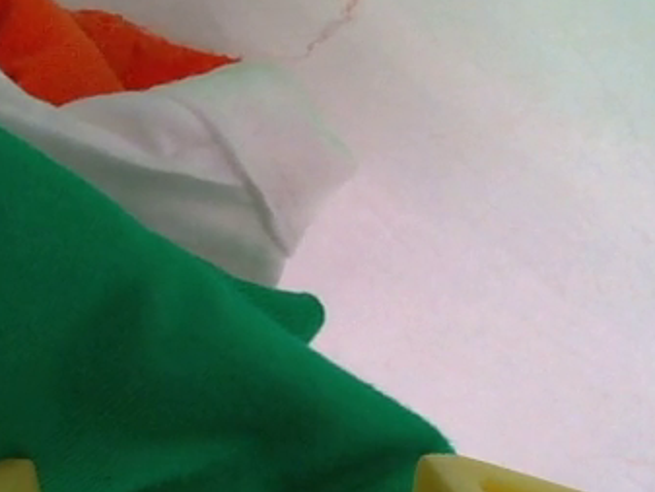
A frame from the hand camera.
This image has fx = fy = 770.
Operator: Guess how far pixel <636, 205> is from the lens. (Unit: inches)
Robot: Maybe 7.8 inches.
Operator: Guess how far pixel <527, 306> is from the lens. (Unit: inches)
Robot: Maybe 7.5 inches.
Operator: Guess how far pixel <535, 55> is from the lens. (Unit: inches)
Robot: Maybe 7.3 inches.
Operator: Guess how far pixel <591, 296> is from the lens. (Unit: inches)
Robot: Maybe 7.8 inches.
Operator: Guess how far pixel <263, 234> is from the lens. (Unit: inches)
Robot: Maybe 4.4 inches.
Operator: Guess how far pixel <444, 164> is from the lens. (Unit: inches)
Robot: Maybe 7.1 inches.
